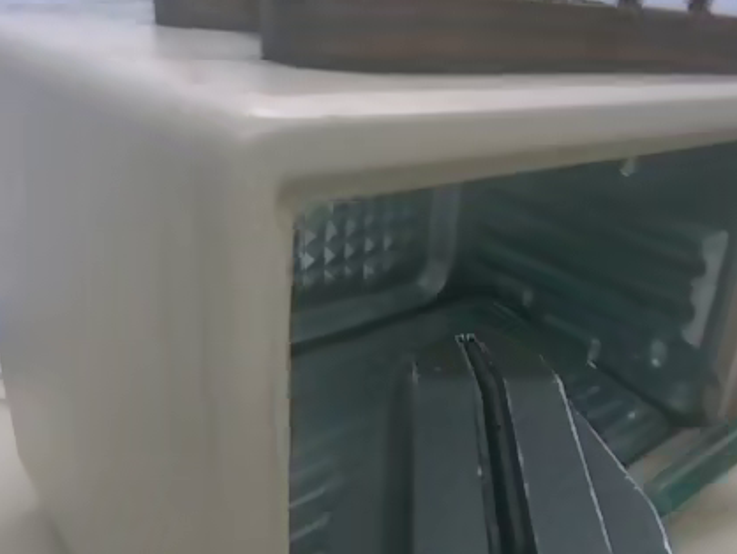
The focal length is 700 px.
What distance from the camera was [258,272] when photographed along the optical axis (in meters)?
0.111

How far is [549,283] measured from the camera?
36.8 cm

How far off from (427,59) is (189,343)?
0.304ft

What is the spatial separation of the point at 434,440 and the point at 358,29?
0.395 ft

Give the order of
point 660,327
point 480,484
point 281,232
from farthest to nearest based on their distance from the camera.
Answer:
1. point 660,327
2. point 281,232
3. point 480,484

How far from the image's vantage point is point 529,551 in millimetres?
57

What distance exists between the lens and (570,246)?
35.1cm

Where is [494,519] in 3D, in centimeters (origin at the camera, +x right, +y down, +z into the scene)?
(1.1, 2.2, 6.1)

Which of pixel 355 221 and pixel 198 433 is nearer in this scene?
pixel 198 433

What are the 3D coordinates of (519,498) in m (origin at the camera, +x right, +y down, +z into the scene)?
(0.014, 0.020, 0.061)

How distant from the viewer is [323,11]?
0.530 ft

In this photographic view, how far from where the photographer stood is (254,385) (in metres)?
0.117

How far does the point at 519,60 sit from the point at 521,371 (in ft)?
0.425

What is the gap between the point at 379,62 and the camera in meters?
0.167

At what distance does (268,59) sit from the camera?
0.553 ft

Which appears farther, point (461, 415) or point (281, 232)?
point (281, 232)

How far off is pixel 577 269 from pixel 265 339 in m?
0.266

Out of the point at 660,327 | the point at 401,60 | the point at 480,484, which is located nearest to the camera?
the point at 480,484

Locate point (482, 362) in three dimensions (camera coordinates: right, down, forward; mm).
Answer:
(13, 10, 81)

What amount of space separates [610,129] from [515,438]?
10.7cm

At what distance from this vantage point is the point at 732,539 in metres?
0.283

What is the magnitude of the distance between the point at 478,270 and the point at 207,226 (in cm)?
30.6

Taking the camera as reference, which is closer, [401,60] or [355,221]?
[401,60]
